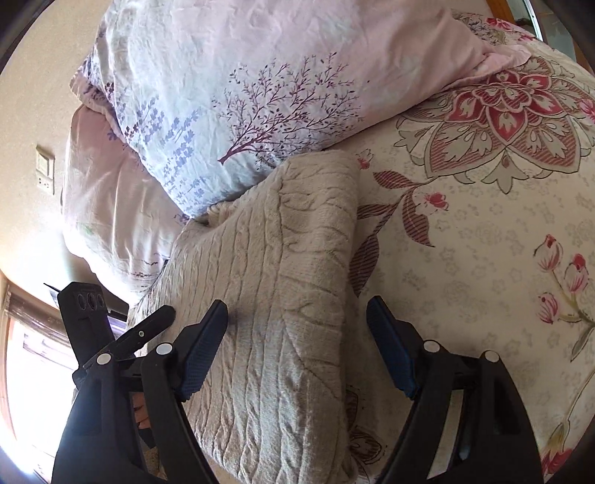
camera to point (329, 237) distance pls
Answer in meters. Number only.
0.112
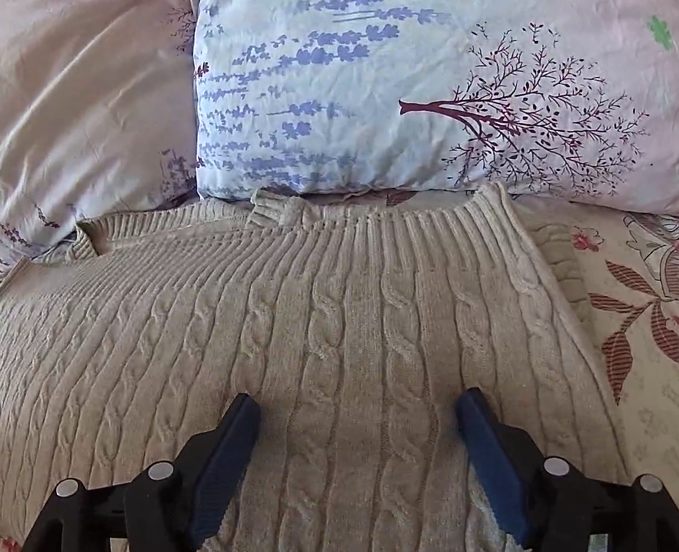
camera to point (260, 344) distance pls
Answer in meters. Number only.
0.131
